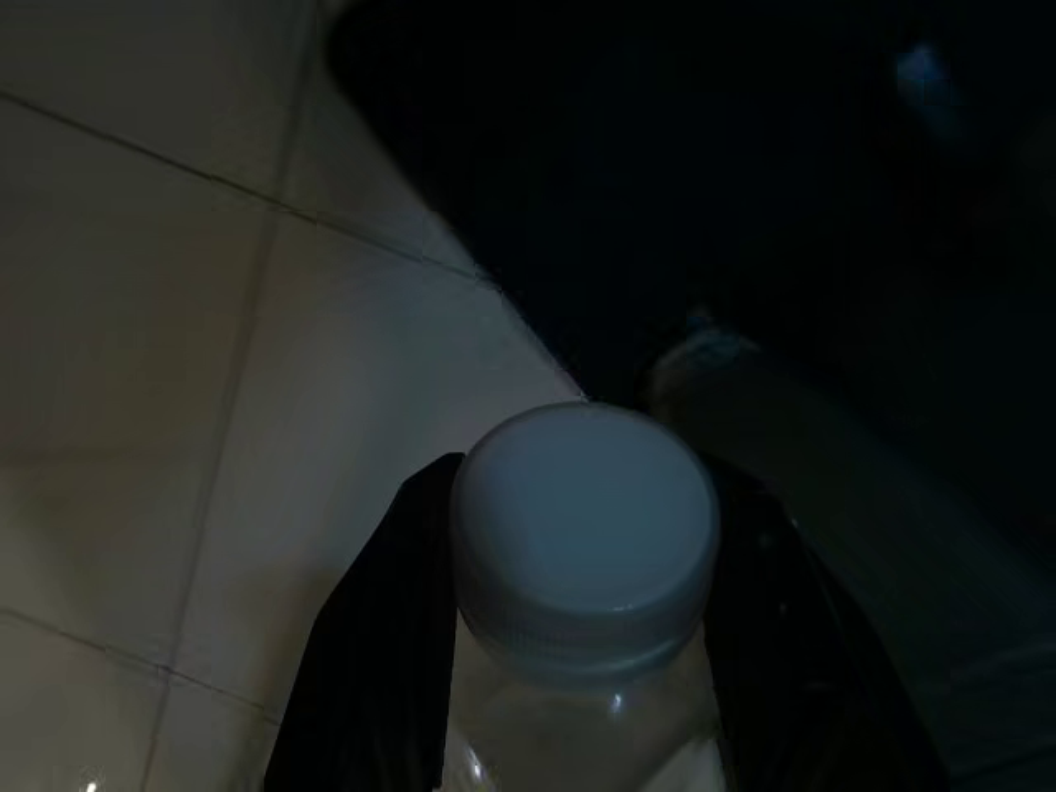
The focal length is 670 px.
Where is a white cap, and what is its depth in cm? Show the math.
Location: (584, 510)
Opposite edges: (585, 405), (585, 683)
Size in pixels = 683 - 405 = 278 px
True size ~ 3.7 cm
Distance = focal length * true size / size in pixels = 670 * 3.7 / 278 = 8.9 cm
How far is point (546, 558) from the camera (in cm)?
7.8
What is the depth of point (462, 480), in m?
0.088
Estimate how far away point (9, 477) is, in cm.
84.2
